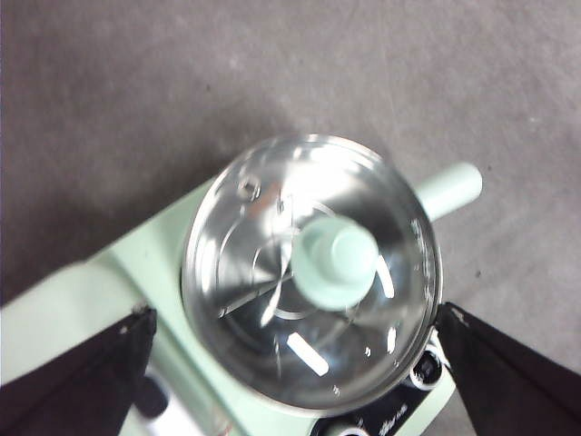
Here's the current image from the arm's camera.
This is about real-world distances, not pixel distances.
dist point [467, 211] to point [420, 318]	9.7 inches
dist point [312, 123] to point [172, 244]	7.9 inches
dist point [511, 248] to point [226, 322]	14.4 inches
